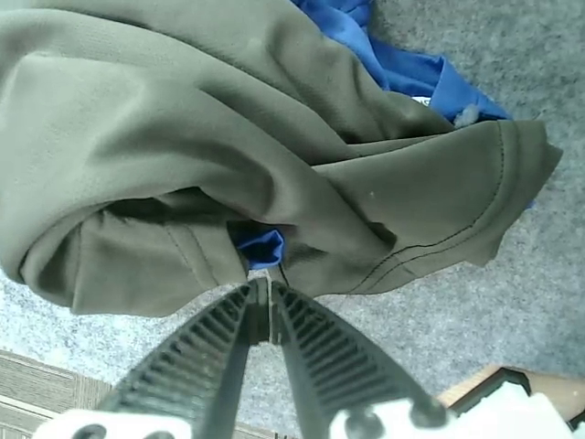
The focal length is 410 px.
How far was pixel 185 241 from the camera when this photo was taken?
0.14 meters

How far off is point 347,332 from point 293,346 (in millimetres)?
15

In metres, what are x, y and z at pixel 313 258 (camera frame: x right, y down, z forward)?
(0.012, 0.019, 0.210)

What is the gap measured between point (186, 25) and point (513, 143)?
13.4 cm

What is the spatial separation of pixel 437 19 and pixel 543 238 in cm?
12.3

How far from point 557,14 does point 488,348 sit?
0.17 metres

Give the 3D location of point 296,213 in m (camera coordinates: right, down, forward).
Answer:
(0.002, -0.003, 0.157)

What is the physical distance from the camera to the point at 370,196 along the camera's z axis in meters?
0.16

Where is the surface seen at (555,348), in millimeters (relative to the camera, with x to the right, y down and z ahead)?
(145, 70, 226)

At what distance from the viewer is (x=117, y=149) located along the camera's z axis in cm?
11.6

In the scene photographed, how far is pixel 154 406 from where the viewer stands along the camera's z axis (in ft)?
0.27

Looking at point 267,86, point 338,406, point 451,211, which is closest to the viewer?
point 338,406

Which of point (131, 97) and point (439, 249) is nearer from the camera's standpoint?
point (131, 97)

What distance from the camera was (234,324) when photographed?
0.11m

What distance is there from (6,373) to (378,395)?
1.47 metres

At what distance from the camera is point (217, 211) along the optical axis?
144 mm

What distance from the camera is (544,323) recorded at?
8.83 inches

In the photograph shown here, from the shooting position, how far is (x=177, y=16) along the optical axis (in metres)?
0.14

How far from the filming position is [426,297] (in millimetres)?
232

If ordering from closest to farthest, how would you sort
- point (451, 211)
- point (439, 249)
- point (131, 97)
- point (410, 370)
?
1. point (131, 97)
2. point (451, 211)
3. point (439, 249)
4. point (410, 370)

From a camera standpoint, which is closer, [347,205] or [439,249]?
[347,205]

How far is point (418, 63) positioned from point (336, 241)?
0.316 ft
